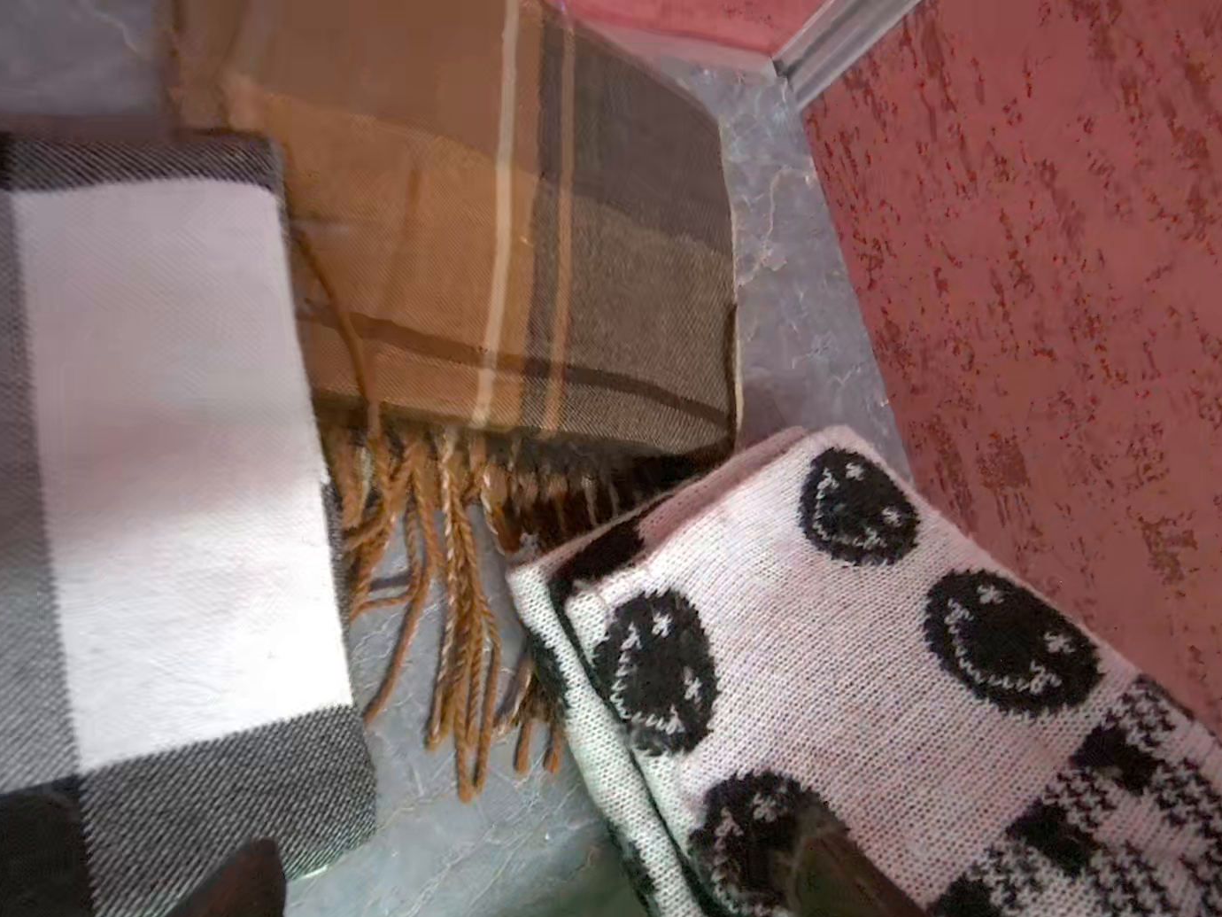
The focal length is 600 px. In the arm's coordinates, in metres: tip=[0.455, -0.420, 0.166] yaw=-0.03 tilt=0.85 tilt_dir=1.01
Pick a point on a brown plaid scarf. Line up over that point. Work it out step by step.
Brown plaid scarf: at (508, 231)
Spot straight below the gripper: (354, 766)
Gap right in the picture ≈ 0.050 m
Gap up in the picture ≈ 0.208 m
Picture right, in the arm's axes = (cos(yaw), sin(yaw)) = (cos(-0.03), sin(-0.03)) = (1.000, -0.030)
Picture up, in the arm's axes = (-sin(yaw), cos(yaw)) = (0.030, 1.000)
Move = gap right × picture right + gap up × picture up = 0.050 × (1.000, -0.030) + 0.208 × (0.030, 1.000) = (0.056, 0.206) m
Target = tip + move = (0.455, -0.420) + (0.056, 0.206) = (0.511, -0.214) m
Distance to move = √(0.056² + 0.206²) = 0.213 m
Already lined up (within 0.02 m)? 0.213 ≥ 0.02, so no
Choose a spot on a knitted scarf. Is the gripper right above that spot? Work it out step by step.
Knitted scarf: at (892, 663)
Spot straight below the gripper: (354, 766)
Gap right in the picture ≈ 0.198 m
Gap up in the picture ≈ 0.033 m
Picture right, in the arm's axes = (cos(yaw), sin(yaw)) = (cos(-0.03), sin(-0.03)) = (1.000, -0.030)
Picture up, in the arm's axes = (-sin(yaw), cos(yaw)) = (0.030, 1.000)
Move = gap right × picture right + gap up × picture up = 0.198 × (1.000, -0.030) + 0.033 × (0.030, 1.000) = (0.199, 0.027) m
Target = tip + move = (0.455, -0.420) + (0.199, 0.027) = (0.654, -0.393) m
Distance to move = √(0.199² + 0.027²) = 0.201 m
Lined up (within 0.02 m)? 0.201 ≥ 0.02, so no
